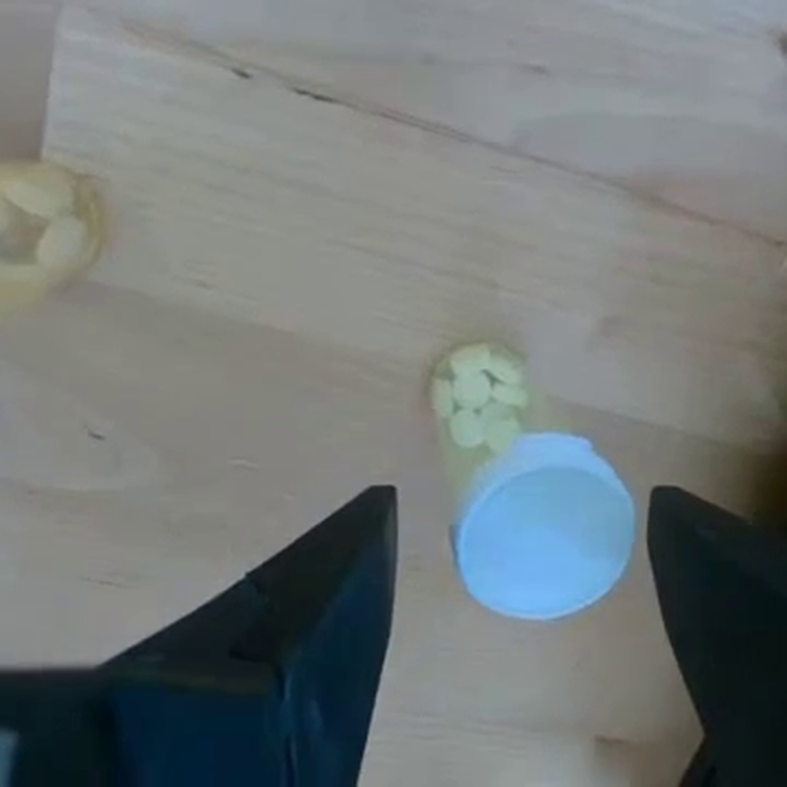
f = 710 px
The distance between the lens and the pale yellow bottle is 3.8 in.
